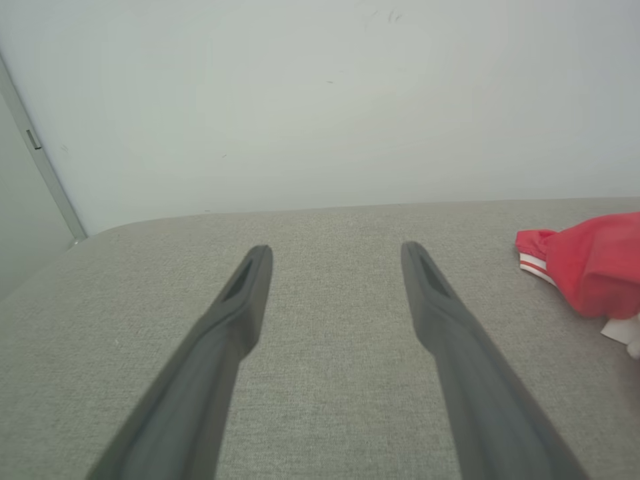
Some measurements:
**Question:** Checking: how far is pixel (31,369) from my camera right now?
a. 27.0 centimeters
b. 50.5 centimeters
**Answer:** a

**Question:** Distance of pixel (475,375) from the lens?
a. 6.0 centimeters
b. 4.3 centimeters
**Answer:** a

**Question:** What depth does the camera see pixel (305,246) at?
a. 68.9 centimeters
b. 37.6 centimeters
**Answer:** b

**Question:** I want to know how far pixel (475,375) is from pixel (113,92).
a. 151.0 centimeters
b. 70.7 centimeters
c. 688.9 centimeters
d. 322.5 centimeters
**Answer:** b

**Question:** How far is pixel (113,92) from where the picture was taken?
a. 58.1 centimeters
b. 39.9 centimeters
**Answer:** a

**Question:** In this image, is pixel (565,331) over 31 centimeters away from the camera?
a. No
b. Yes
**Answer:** a

